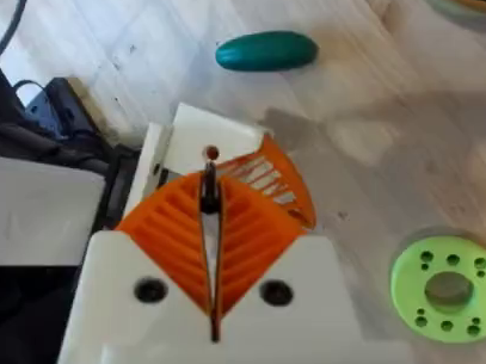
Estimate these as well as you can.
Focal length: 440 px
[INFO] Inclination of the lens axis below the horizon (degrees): 71
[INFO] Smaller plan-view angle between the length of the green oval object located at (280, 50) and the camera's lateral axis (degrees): 2
